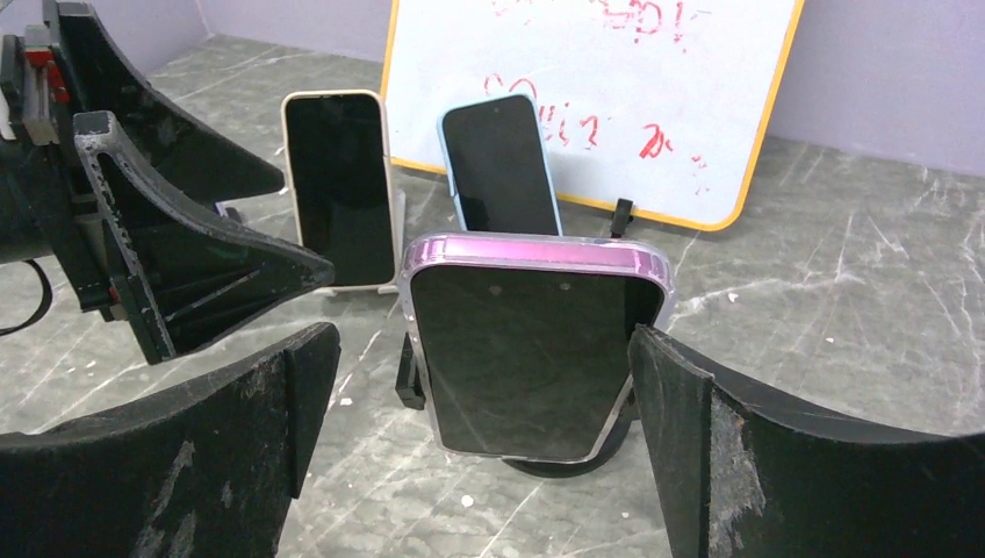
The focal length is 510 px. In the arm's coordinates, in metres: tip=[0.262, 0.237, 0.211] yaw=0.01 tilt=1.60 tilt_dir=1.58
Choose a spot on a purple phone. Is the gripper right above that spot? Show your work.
Purple phone: at (527, 305)
Where the gripper would land: (497, 535)
Offset right in the image ~ 0.013 m
Offset up in the image ~ 0.009 m
Image right, in the arm's axes = (cos(yaw), sin(yaw)) = (cos(0.01), sin(0.01)) = (1.000, 0.010)
Image up, in the arm's axes = (-sin(yaw), cos(yaw)) = (-0.010, 1.000)
Move = offset right * image right + offset up * image up = 0.013 * (1.000, 0.010) + 0.009 * (-0.010, 1.000) = (0.013, 0.009) m
Target = tip + move = (0.262, 0.237) + (0.013, 0.009) = (0.275, 0.246) m
Distance to move = sqrt(0.013**2 + 0.009**2) = 0.016 m
Lined up (within 0.02 m)? 0.016 < 0.02, so yes
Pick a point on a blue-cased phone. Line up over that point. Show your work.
Blue-cased phone: at (494, 150)
Where the gripper would land: (497, 535)
Offset right in the image ~ -0.003 m
Offset up in the image ~ 0.229 m
Image right, in the arm's axes = (cos(yaw), sin(yaw)) = (cos(0.01), sin(0.01)) = (1.000, 0.010)
Image up, in the arm's axes = (-sin(yaw), cos(yaw)) = (-0.010, 1.000)
Move = offset right * image right + offset up * image up = -0.003 * (1.000, 0.010) + 0.229 * (-0.010, 1.000) = (-0.005, 0.229) m
Target = tip + move = (0.262, 0.237) + (-0.005, 0.229) = (0.257, 0.466) m
Distance to move = sqrt((-0.005)**2 + 0.229**2) = 0.229 m
Lined up already (within 0.02 m)? 0.229 >= 0.02, so no
